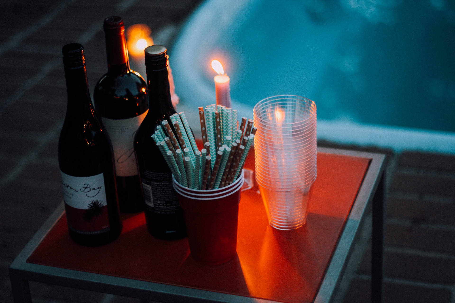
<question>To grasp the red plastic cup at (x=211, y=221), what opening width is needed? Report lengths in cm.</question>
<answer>10.2 centimetres</answer>
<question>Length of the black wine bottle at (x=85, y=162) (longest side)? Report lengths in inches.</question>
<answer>11.6 inches</answer>
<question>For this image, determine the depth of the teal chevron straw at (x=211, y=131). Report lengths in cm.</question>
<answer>104.2 centimetres</answer>
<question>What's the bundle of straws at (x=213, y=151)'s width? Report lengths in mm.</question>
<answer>122 millimetres</answer>
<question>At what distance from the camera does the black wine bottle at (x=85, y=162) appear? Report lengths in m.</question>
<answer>1.094 metres</answer>
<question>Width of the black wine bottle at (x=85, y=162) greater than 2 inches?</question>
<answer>yes</answer>
